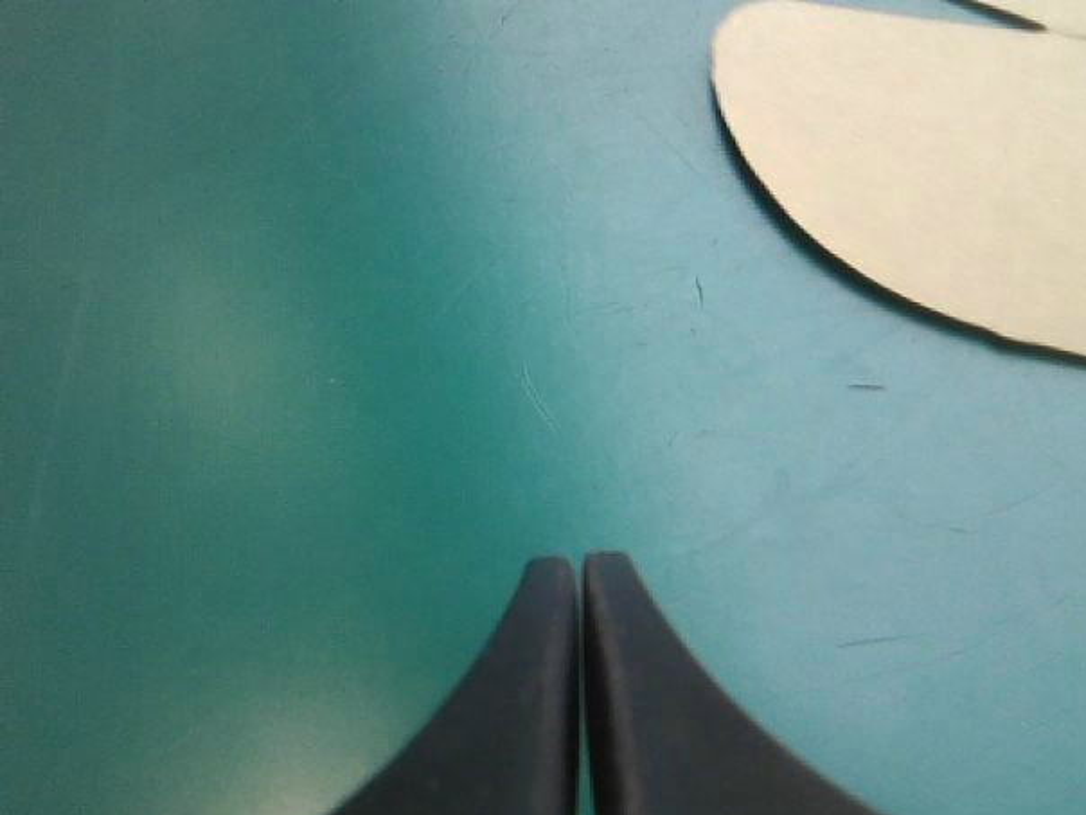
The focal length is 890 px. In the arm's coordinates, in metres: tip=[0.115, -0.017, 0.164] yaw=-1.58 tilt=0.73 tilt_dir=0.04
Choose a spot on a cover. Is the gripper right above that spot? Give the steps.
Cover: pixel (953, 180)
Where the gripper would land: (598, 672)
Error right in the image ≈ 0.106 m
Error up in the image ≈ 0.130 m
Image right, in the arm's axes = (cos(yaw), sin(yaw)) = (cos(-1.58), sin(-1.58)) = (-0.009, -1.000)
Image up, in the arm's axes = (-sin(yaw), cos(yaw)) = (1.000, -0.009)
Move = error right · image right + error up · image up = 0.106 · (-0.009, -1.000) + 0.130 · (1.000, -0.009) = (0.129, -0.107) m
Target = tip + move = (0.115, -0.017) + (0.129, -0.107) = (0.244, -0.124) m
Distance to move = √(0.129² + (-0.107)²) = 0.168 m
Lined up (within 0.02 m)? 0.168 ≥ 0.02, so no
